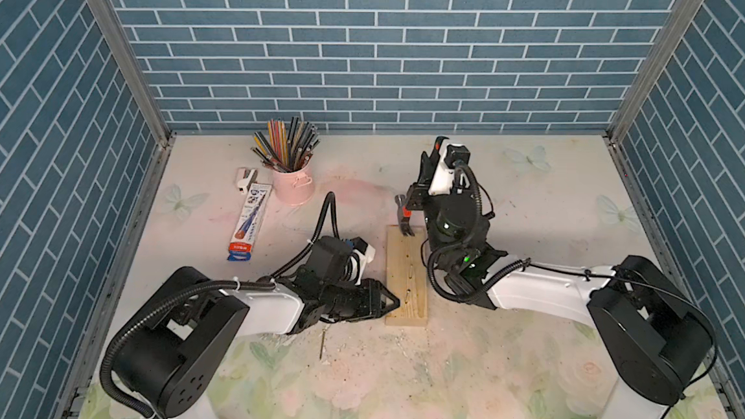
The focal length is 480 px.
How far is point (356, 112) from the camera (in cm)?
122.5
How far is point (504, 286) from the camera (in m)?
0.632
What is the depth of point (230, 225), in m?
1.054
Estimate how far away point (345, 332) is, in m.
0.908
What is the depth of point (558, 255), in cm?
101.3
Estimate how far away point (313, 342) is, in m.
0.891
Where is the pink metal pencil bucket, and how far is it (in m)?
(292, 188), 1.032 m
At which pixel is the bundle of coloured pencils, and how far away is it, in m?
(281, 146), 1.044 m
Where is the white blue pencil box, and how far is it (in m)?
(242, 241), 1.009 m
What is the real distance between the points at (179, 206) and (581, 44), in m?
0.979
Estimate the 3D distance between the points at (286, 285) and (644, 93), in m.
0.982
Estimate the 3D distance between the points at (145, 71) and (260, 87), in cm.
26.7
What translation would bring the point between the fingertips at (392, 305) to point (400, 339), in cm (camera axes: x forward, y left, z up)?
-1.2, -1.3, -6.0
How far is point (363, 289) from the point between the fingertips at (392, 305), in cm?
10.3
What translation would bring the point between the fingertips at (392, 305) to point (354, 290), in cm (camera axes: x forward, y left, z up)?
-8.0, 7.0, 4.7
